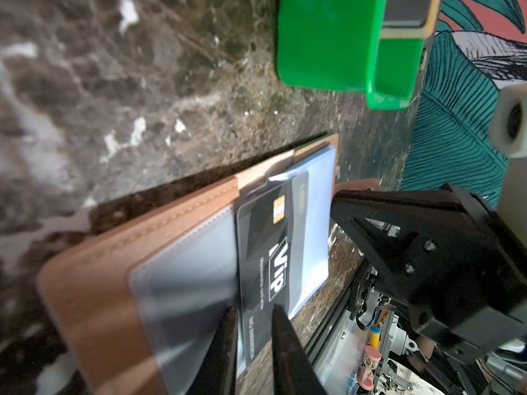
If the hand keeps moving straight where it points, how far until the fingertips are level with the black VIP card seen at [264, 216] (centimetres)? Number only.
1.9
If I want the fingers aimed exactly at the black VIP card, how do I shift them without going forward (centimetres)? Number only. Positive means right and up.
[0.6, 3.6]
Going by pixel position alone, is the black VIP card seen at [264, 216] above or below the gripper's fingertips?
above
